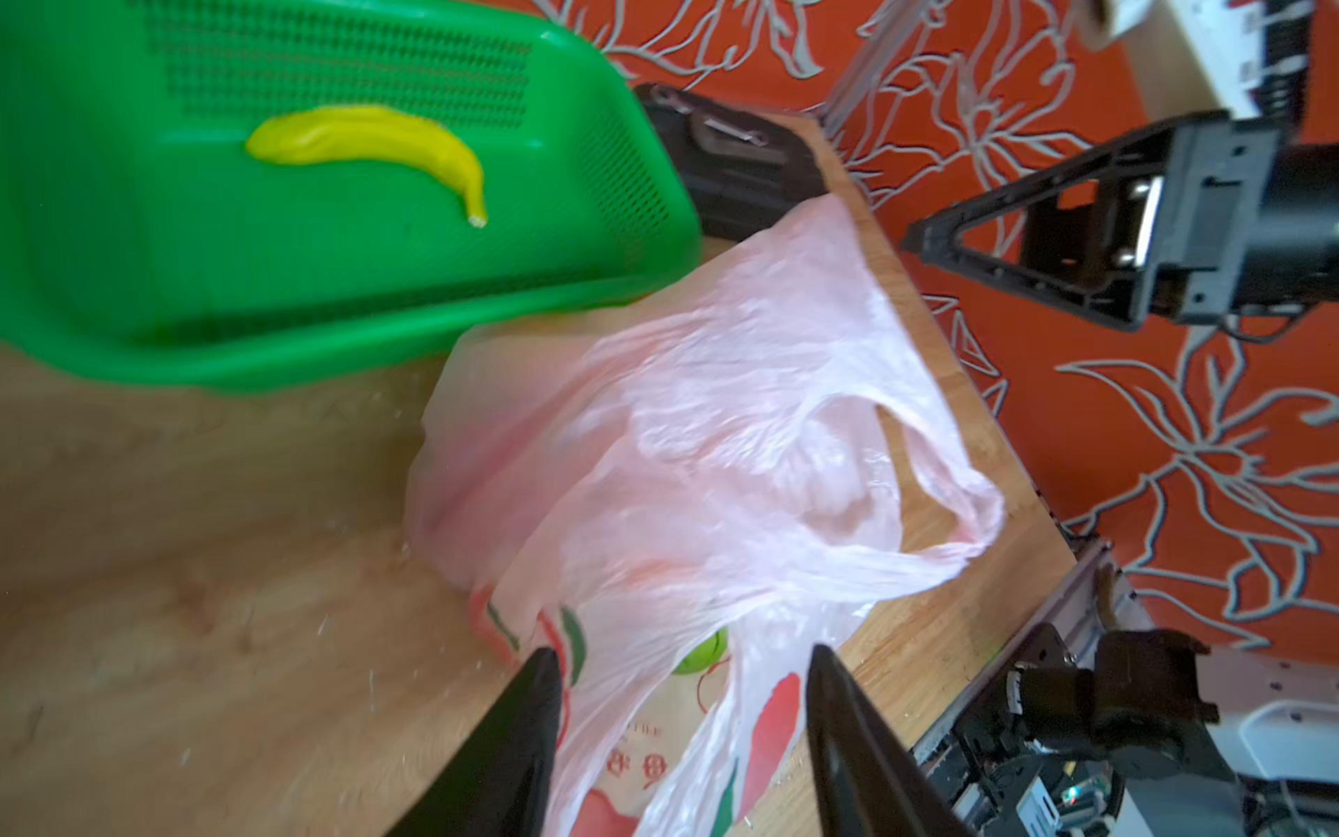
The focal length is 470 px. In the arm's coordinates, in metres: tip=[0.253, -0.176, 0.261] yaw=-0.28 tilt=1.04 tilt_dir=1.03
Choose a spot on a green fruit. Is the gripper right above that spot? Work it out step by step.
Green fruit: pixel (701, 653)
Where the gripper would land: (586, 681)
Gap right in the picture ≈ 0.037 m
Gap up in the picture ≈ 0.008 m
Picture right, in the arm's axes = (cos(yaw), sin(yaw)) = (cos(-0.28), sin(-0.28)) = (0.961, -0.276)
Picture up, in the arm's axes = (-sin(yaw), cos(yaw)) = (0.276, 0.961)
Move = gap right × picture right + gap up × picture up = 0.037 × (0.961, -0.276) + 0.008 × (0.276, 0.961) = (0.038, -0.003) m
Goal = tip + move = (0.253, -0.176) + (0.038, -0.003) = (0.291, -0.179) m
Length of the move = √(0.038² + (-0.003)²) = 0.038 m
Lined up (within 0.02 m)? 0.038 ≥ 0.02, so no
